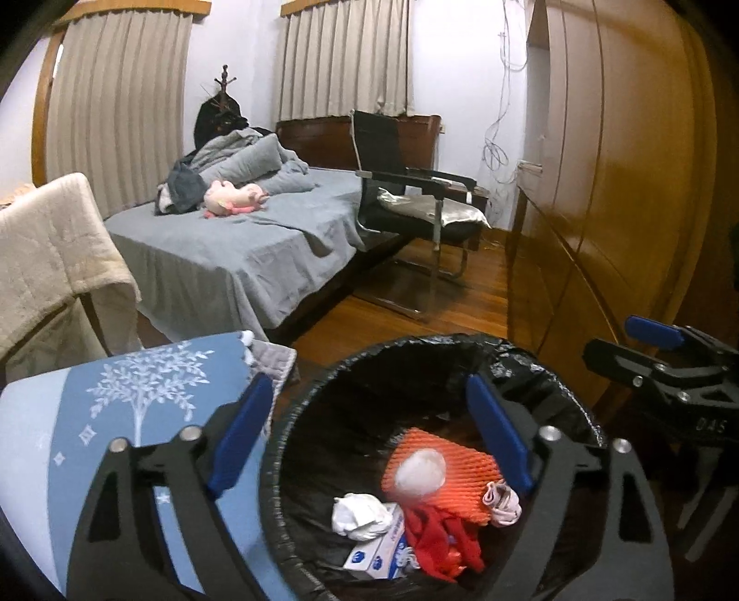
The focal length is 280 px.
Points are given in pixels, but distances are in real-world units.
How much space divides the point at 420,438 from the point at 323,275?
900 mm

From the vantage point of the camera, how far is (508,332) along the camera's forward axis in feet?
4.115

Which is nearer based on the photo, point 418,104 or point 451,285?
point 451,285

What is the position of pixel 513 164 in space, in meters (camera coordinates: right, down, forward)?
(1.196, -1.173, 1.973)

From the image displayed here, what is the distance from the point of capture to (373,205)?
50.54 inches

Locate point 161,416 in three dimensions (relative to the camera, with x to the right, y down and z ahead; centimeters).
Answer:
(-23.6, 12.6, 23.6)

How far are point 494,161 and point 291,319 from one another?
82.44 inches

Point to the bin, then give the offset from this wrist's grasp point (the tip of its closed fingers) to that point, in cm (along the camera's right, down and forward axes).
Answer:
[323, 383], offset (-5.0, 4.9, 15.6)

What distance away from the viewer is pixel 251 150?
4.373ft

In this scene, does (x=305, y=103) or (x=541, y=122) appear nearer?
(x=541, y=122)

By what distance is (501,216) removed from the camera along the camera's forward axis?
7.298 feet

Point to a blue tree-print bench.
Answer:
(92, 416)

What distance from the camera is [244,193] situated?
1.054 meters

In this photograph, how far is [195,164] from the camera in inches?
53.62

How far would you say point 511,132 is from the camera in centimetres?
185.9

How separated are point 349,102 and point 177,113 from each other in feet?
5.654

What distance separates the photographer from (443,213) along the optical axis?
1.095 meters

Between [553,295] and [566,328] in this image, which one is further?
[553,295]

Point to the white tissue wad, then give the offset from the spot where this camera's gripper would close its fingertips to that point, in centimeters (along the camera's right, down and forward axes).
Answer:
(420,471), offset (5.3, 14.6, 13.5)

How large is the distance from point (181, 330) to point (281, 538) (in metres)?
1.163

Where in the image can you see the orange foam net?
[455,467]
